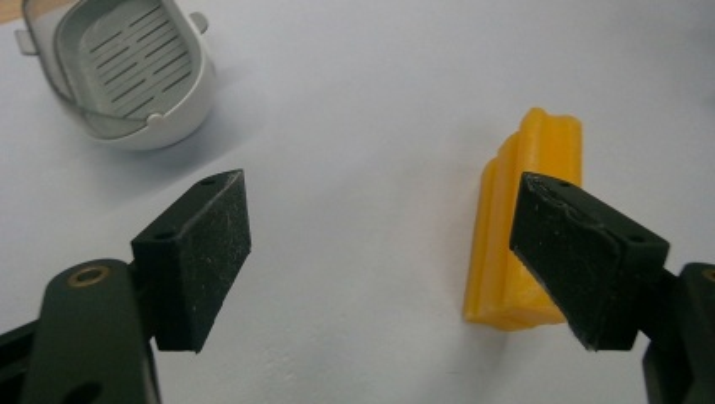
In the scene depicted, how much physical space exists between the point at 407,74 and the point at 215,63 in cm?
15.1

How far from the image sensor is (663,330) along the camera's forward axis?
0.068 m

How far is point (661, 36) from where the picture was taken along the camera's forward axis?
1.072 feet

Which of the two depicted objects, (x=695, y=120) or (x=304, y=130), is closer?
(x=304, y=130)

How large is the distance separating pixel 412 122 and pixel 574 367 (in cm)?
18.6

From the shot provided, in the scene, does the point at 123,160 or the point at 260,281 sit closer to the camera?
the point at 260,281

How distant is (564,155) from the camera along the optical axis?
0.186m

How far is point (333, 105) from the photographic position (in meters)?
0.273

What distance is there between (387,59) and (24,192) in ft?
0.877

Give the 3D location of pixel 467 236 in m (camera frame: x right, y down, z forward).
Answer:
(0.071, 0.022, 0.237)

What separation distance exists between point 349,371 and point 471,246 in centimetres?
10.6

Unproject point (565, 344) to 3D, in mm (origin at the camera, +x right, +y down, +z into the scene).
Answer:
(121, 83, 212)

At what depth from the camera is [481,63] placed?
0.300m

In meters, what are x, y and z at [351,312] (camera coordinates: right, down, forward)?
(-0.004, 0.064, 0.212)

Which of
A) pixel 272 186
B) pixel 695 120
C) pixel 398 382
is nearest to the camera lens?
pixel 398 382

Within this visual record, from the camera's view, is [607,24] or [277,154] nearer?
[277,154]

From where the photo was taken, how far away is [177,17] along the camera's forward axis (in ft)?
0.746

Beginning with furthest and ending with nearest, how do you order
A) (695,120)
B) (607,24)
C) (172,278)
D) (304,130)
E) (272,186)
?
(607,24), (695,120), (304,130), (272,186), (172,278)

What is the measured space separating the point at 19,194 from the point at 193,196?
0.224 meters

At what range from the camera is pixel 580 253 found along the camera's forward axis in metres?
0.079

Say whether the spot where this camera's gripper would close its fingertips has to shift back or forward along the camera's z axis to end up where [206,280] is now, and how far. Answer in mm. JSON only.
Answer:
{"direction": "back", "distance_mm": 26}

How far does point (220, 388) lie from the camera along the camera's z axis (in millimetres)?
191

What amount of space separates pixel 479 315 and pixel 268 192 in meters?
0.147

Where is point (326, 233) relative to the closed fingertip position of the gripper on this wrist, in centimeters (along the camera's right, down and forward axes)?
(-2.5, 2.4, 12.4)

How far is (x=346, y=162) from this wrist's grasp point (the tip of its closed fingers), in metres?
0.149

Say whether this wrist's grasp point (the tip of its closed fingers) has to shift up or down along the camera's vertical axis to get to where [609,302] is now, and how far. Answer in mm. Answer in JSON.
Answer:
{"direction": "down", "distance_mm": 25}

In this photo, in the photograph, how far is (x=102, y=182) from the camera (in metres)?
0.236
